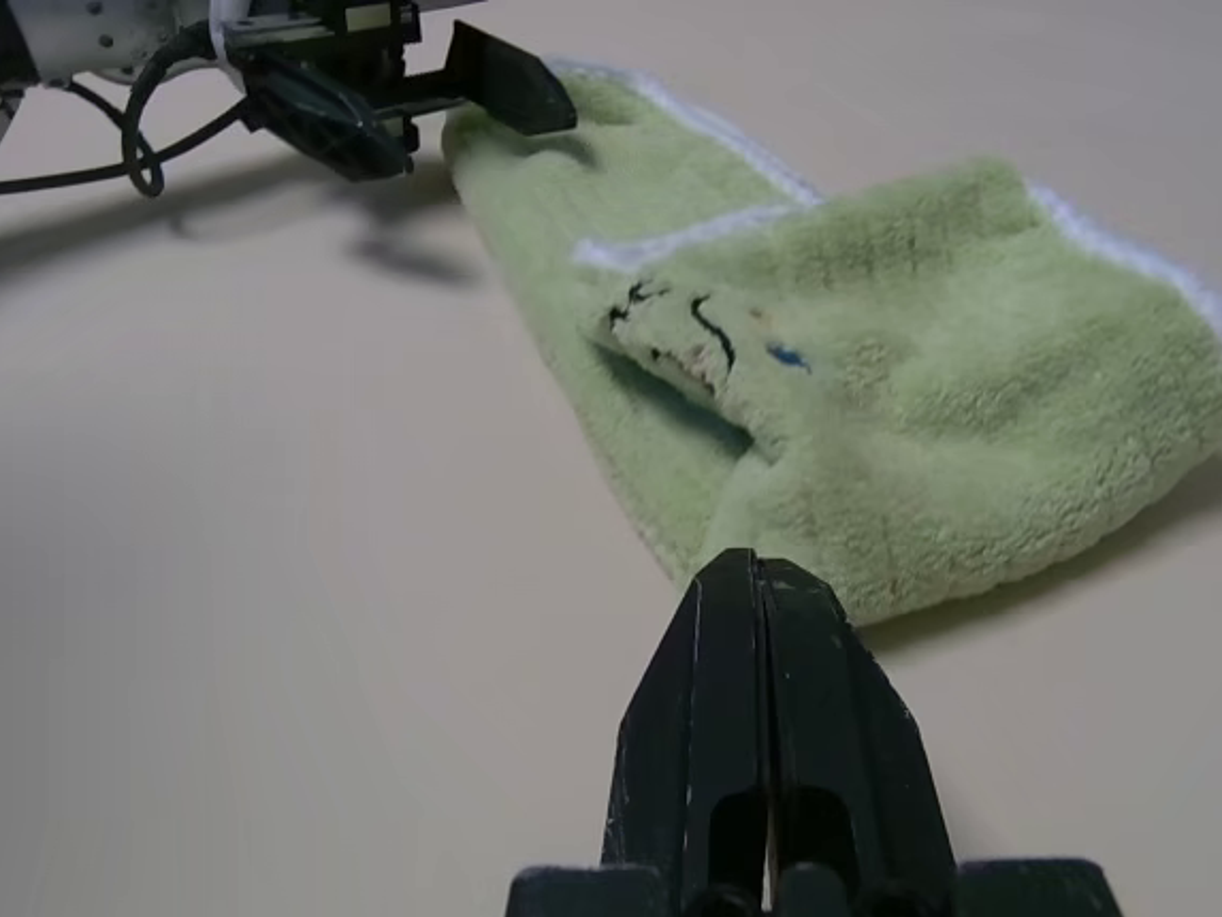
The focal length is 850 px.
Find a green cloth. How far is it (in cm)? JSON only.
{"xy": [915, 384], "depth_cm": 19.1}
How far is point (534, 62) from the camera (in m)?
0.336
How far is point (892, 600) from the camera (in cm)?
17.1
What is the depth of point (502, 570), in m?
0.200
